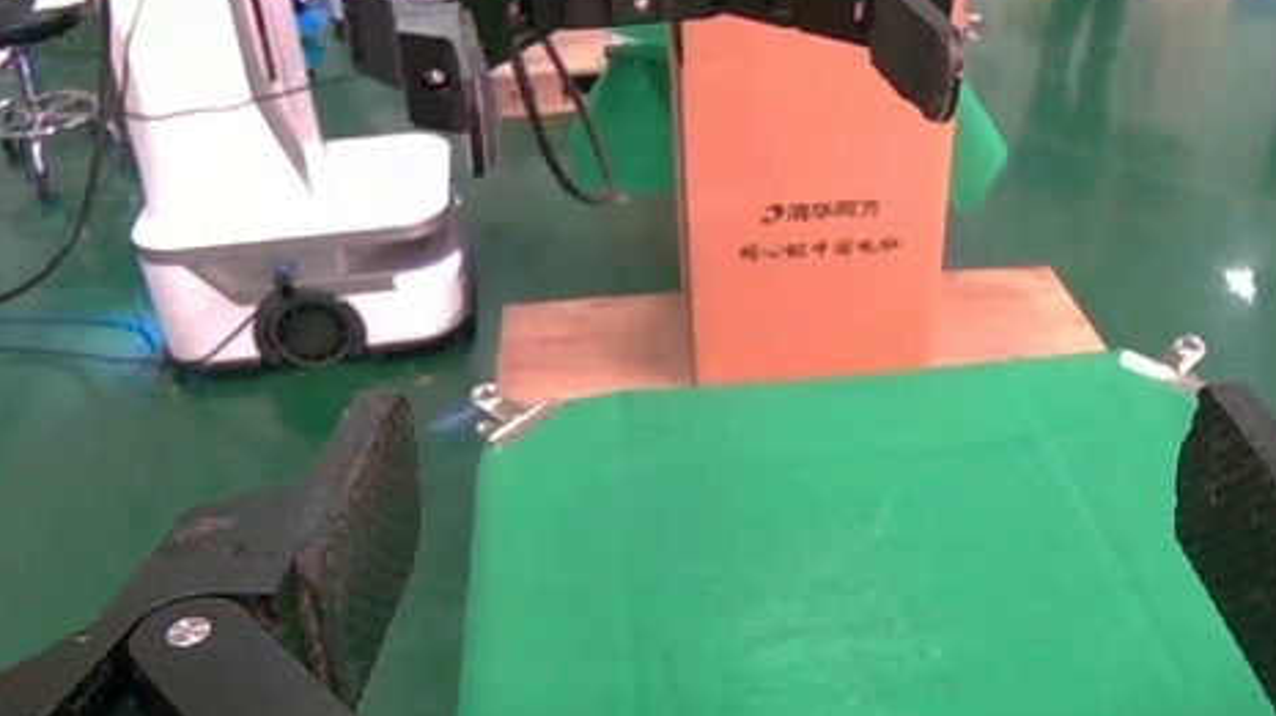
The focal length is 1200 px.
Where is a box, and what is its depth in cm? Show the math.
Position in the image: (813, 160)
Edge pixels: (681, 201), (945, 201)
Apparent size = 945 - 681 = 264 px
Real size ≈ 42.2 cm
Depth = focal length × real size / apparent size = 1200 × 42.2 / 264 = 191.8 cm
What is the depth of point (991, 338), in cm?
219.1
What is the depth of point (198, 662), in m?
0.10
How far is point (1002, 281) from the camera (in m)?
2.37
